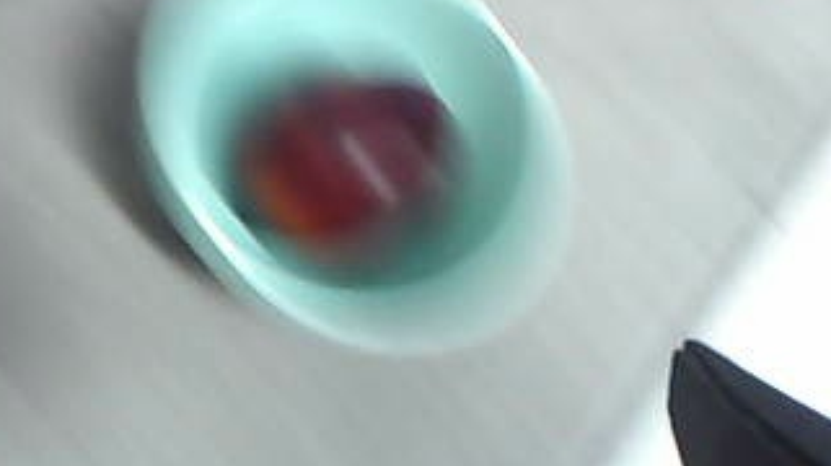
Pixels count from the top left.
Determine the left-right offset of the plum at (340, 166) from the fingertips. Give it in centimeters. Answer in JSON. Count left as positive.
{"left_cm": -1.7}
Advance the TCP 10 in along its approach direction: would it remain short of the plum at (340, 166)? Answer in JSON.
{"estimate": false}
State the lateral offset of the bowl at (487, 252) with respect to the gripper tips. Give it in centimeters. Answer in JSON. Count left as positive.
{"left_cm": -6.1}
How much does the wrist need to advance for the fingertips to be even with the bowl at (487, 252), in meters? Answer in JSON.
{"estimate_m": 0.203}
